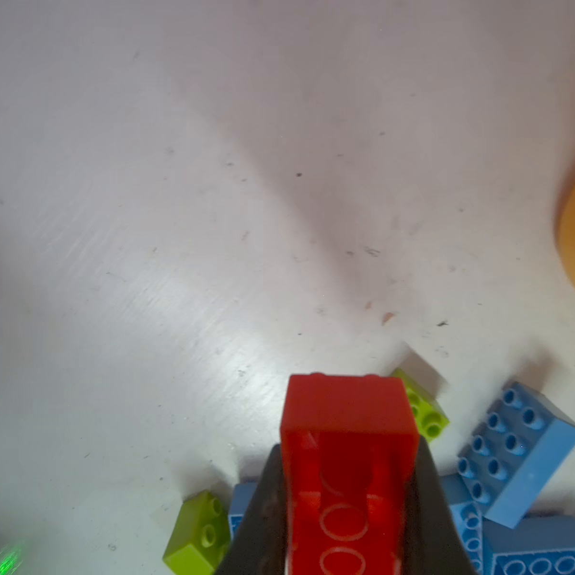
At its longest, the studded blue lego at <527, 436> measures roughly 0.06 metres.
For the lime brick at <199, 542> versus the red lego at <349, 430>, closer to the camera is the red lego.
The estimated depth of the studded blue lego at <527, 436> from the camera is 0.17 metres.
